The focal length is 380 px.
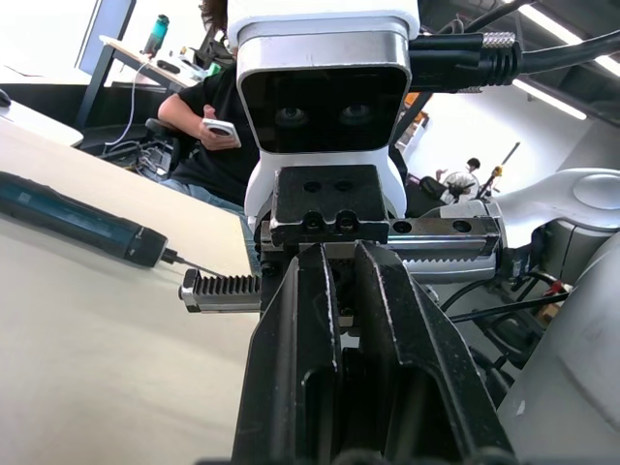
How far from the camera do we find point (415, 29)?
91 mm

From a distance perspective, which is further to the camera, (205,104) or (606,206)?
(205,104)

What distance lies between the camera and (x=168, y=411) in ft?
0.874

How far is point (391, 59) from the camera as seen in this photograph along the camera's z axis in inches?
3.36

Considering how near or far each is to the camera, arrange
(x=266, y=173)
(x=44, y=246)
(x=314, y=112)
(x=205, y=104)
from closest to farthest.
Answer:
(x=314, y=112) → (x=266, y=173) → (x=44, y=246) → (x=205, y=104)

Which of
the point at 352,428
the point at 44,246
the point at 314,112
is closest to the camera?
the point at 352,428

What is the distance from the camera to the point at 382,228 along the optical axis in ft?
0.363

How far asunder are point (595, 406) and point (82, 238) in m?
0.427

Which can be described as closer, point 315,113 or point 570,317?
point 315,113

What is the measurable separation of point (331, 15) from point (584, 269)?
0.264m

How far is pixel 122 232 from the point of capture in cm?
38.6

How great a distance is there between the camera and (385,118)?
0.345 ft

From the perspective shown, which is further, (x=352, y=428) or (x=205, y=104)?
(x=205, y=104)

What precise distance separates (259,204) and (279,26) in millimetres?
72

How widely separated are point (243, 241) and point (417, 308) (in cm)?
53.2

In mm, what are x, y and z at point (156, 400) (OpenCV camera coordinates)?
(-108, 124, 270)

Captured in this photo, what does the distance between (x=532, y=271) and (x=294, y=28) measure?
0.289 meters

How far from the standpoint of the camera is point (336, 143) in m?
0.117

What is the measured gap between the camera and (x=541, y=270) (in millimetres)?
299

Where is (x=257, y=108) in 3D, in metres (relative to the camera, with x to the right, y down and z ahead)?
(-0.013, -0.031, 0.101)

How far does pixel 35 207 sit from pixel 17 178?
1.34 inches

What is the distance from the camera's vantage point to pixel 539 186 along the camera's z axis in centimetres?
29.1

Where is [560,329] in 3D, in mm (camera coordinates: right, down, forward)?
(158, 65, 235)
